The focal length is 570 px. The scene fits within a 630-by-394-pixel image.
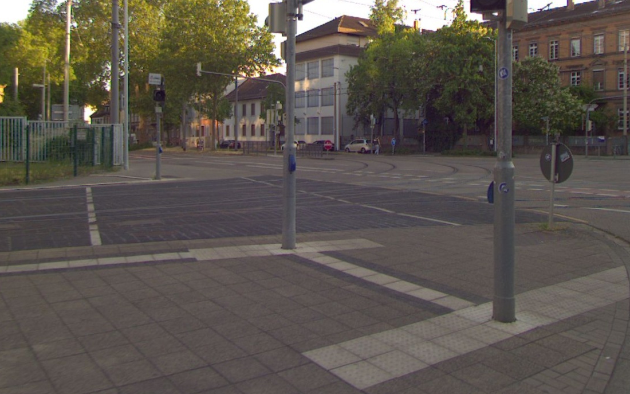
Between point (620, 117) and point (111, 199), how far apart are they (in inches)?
2571

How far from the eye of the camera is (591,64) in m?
66.3

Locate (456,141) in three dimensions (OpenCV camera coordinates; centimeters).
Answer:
(1449, -557, 5920)

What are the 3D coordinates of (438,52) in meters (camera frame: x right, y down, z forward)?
(12.13, -13.69, 55.48)

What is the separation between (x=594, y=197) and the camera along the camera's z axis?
13189mm

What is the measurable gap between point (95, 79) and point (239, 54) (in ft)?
102

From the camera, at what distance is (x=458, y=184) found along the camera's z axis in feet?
54.0

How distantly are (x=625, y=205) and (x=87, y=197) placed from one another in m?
11.3

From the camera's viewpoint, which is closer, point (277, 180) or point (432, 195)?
point (432, 195)

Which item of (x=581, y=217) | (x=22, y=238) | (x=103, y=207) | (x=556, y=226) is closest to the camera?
(x=22, y=238)

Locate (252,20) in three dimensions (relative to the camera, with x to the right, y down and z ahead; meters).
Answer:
(-5.96, -16.05, 52.56)

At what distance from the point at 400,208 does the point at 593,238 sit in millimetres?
3807

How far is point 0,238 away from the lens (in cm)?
738

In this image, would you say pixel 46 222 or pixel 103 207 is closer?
pixel 46 222

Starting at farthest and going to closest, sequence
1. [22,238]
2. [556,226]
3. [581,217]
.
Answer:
[581,217]
[556,226]
[22,238]

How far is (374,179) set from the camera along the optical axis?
18.3 m

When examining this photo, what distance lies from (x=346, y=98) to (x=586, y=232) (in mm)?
66739

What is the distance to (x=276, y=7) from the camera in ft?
23.3

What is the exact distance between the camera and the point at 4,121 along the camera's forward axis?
24282mm

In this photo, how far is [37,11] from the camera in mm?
60743

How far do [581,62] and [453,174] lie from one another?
54.9m

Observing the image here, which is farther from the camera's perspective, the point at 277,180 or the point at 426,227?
the point at 277,180

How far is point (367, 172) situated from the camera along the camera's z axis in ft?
72.7
